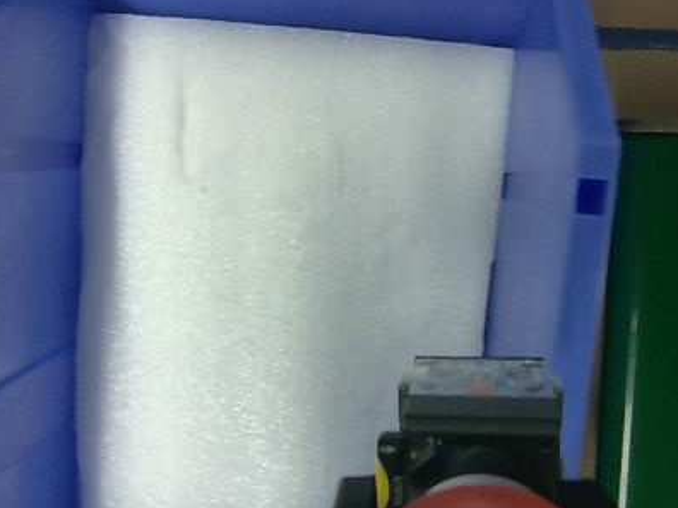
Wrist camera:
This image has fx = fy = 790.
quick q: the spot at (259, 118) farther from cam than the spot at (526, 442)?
yes
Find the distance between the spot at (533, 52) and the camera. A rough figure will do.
about 28 cm
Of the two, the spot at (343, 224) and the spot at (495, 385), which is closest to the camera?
the spot at (495, 385)
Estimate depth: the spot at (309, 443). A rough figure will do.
about 34 cm
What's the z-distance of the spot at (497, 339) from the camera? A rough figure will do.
about 30 cm
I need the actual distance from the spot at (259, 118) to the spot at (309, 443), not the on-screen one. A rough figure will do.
about 14 cm
